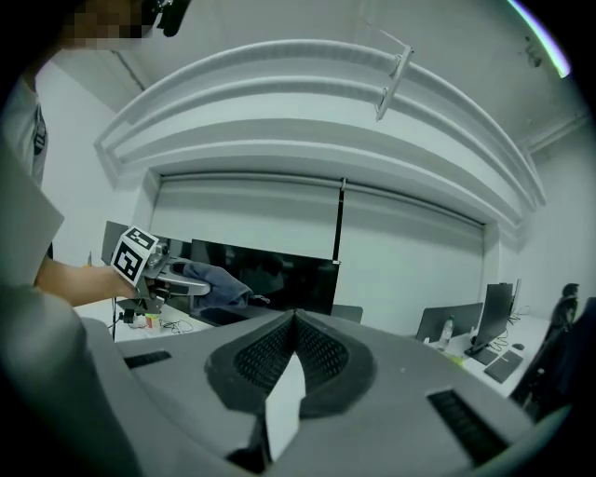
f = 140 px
point (374, 193) range from camera = 92 centimeters
distance from camera to point (350, 157) = 76 centimeters
camera-to-point (318, 240) distance = 93 centimeters
